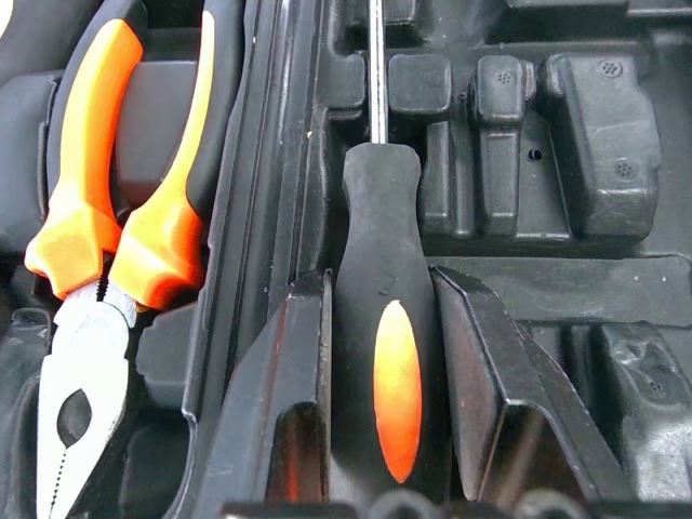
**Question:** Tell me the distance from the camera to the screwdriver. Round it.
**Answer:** 0.08 m

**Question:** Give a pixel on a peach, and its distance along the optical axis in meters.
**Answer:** I'd need a view that shows the peach, and this one doesn't.

